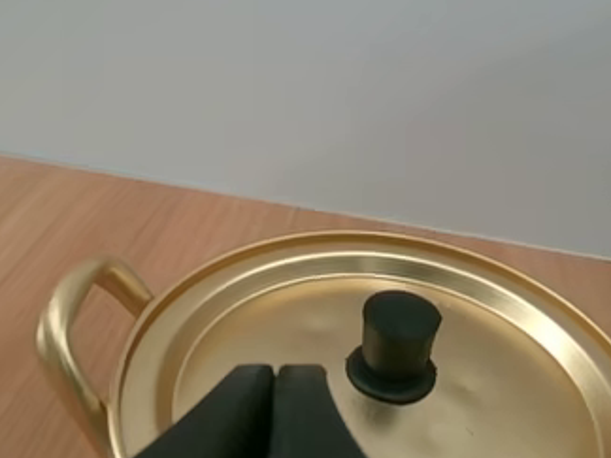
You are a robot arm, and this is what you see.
**If you read the photo like a line of Hebrew text, does the lid come before or after the middle?**
before

**If the frame were rotated by two half-turns, where would the black knob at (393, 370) sit relative to the lid, right or left?**
left

**Suppose the gripper picks items starting from the bottom of the frame and working up. Which of the lid or the black knob does it pick first?**
the lid

